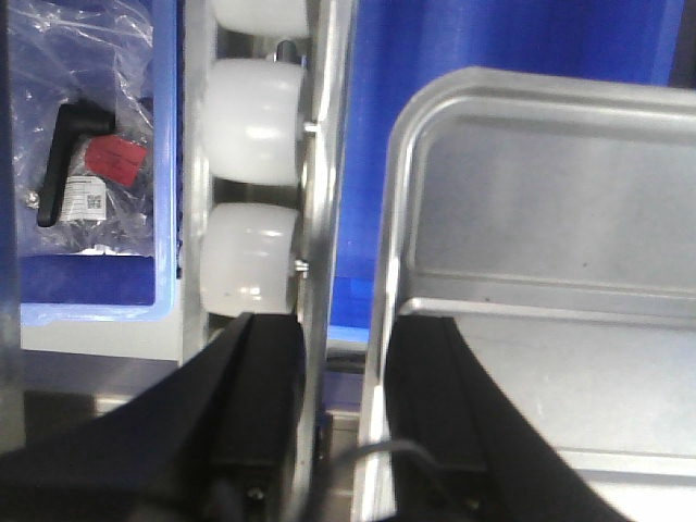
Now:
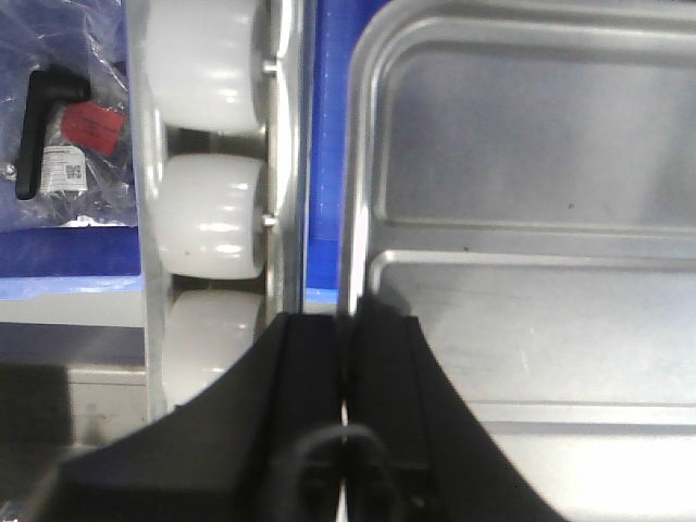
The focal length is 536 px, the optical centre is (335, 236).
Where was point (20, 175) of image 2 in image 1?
[42, 203]
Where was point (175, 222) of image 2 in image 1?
[217, 265]
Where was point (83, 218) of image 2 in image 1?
[99, 246]
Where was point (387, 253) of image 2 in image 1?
[415, 301]
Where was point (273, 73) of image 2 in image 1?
[313, 134]
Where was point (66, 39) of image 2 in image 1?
[96, 75]
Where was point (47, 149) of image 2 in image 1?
[70, 179]
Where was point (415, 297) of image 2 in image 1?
hidden
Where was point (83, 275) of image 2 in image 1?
[96, 303]
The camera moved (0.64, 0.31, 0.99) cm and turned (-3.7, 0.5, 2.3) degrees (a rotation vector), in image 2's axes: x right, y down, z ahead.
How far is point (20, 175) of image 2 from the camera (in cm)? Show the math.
Match in image 1: (42, 203)
Lens distortion: small
With the camera's turn undone = (42, 203) rotated by (3.7, -0.5, -2.3) degrees = (32, 180)
Disparity in x = 32 - 20 = 12 px
Pixels from centre = 32 - 335 = -303 px
Depth = (focal length * move right - pixels from centre * move ahead) / disparity = (536 * 0.64 - (-303) * 0.99) / 12 = (343.04 - (-299.97)) / 12 = 643.01 / 12 = 53.6 cm
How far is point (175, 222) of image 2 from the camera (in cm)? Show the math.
Match in image 1: (217, 265)
Lens distortion: small
With the camera's turn undone = (217, 265) rotated by (3.7, -0.5, -2.3) degrees = (213, 235)
Disparity in x = 213 - 175 = 38 px
Pixels from centre = 213 - 335 = -122 px
Depth = (focal length * move right - pixels from centre * move ahead) / disparity = (536 * 0.64 - (-122) * 0.99) / 38 = (343.04 - (-120.78)) / 38 = 463.82 / 38 = 12.2 cm
